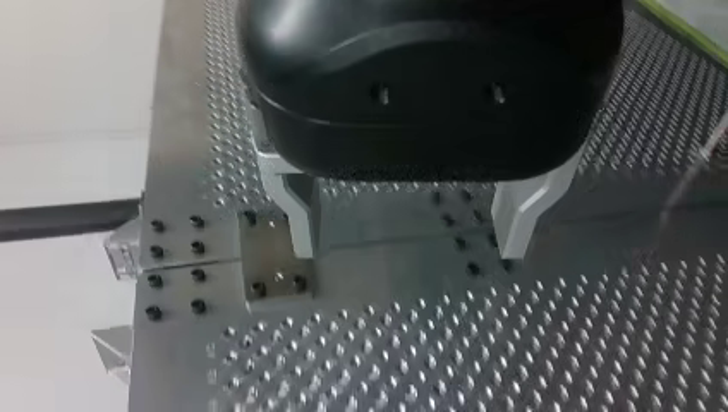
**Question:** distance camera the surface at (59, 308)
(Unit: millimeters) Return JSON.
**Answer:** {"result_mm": 393}

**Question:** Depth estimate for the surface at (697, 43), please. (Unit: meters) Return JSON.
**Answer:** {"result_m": 0.822}

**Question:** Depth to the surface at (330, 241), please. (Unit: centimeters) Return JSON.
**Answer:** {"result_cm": 43.3}

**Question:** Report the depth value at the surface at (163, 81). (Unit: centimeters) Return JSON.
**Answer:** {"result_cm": 59.4}

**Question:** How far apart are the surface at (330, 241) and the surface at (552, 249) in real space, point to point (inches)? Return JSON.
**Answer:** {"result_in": 7.5}

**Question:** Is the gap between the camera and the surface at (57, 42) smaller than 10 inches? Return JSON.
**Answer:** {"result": false}

